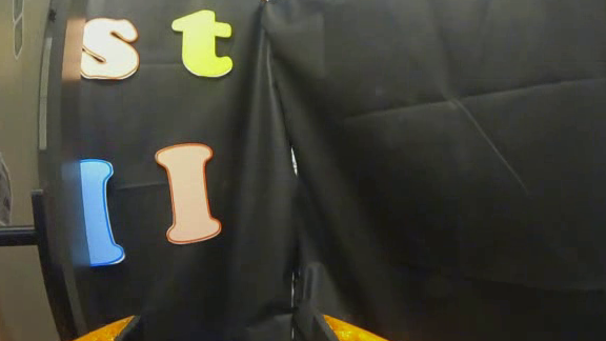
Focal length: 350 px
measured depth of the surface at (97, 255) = 63cm
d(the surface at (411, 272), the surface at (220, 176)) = 56cm
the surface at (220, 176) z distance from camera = 90cm
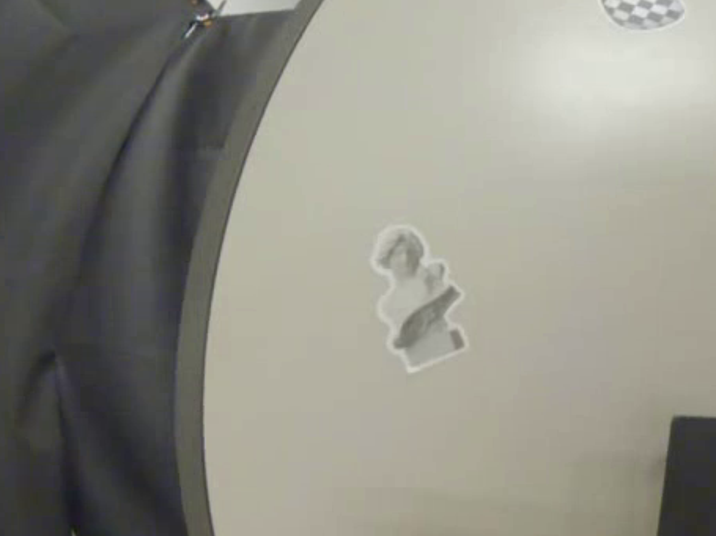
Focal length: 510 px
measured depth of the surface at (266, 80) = 26cm
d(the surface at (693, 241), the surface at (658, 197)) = 3cm
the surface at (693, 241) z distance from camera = 17cm
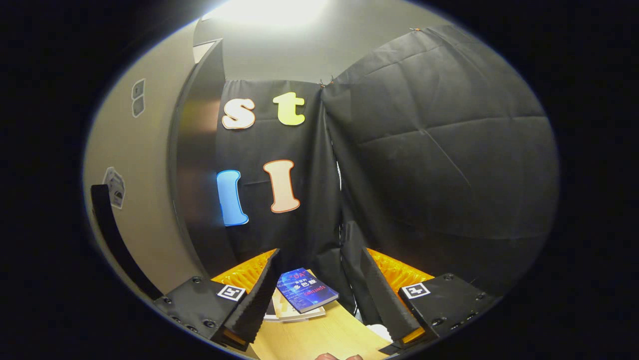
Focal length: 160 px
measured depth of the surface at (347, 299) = 73cm
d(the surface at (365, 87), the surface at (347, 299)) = 130cm
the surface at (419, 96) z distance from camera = 41cm
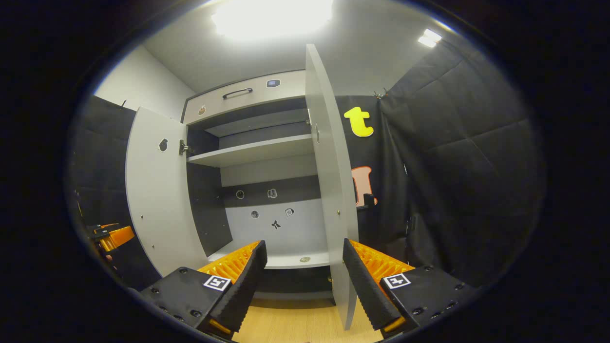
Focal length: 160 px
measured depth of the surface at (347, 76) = 107cm
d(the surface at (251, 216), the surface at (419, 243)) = 95cm
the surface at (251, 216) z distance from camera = 61cm
